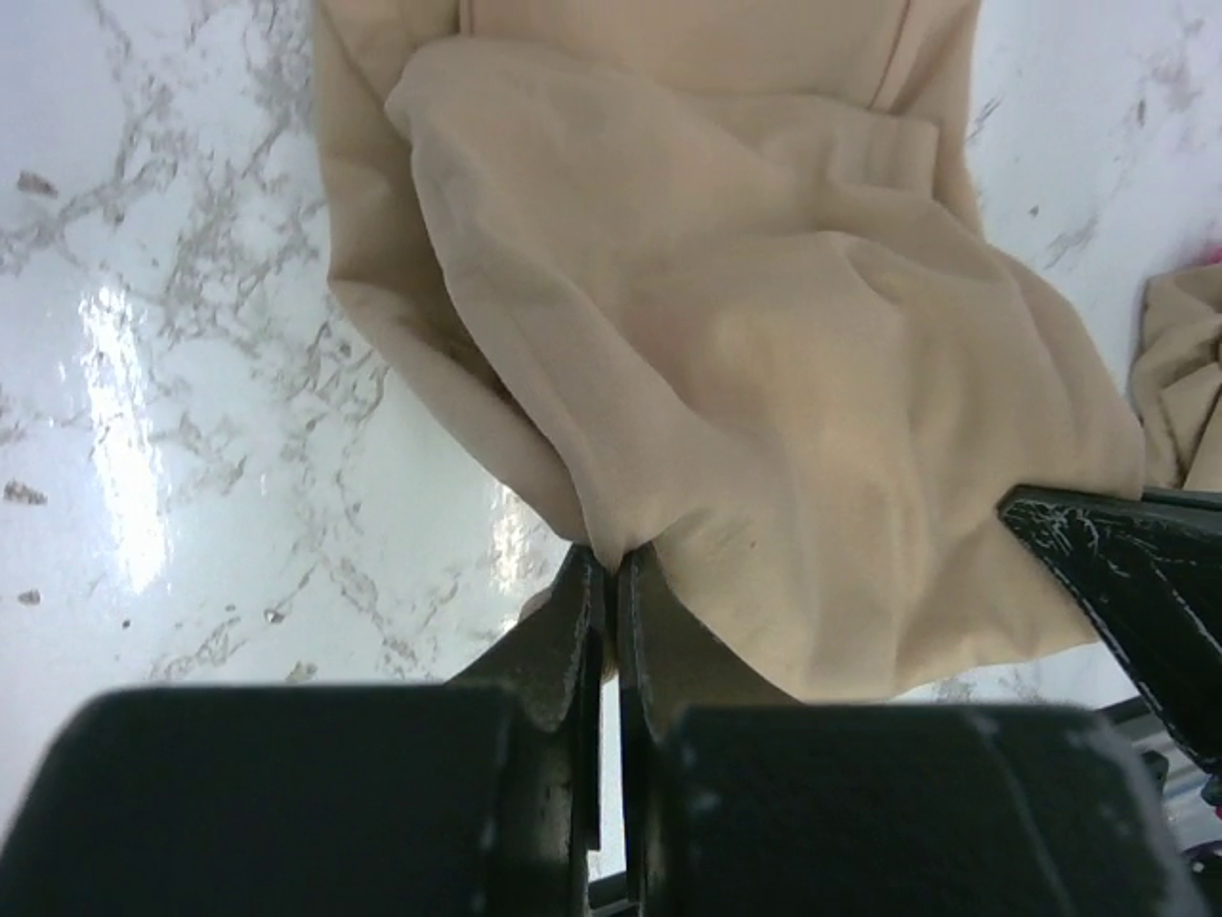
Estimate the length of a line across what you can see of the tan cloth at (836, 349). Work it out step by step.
Physical size: about 21.1 cm
Endpoints: (379, 349), (1093, 349)
Apparent size = 1093 - 379 = 714 px
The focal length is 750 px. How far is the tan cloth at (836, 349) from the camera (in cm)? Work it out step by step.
Distance = focal length * physical size / apparent size = 750 * 21.1 / 714 = 22.2 cm
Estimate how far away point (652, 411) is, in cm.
15.3
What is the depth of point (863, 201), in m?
0.263
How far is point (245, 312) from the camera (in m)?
0.235
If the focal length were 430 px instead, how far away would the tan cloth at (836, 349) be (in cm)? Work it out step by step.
Distance = focal length * physical size / apparent size = 430 * 21.1 / 714 = 12.7 cm
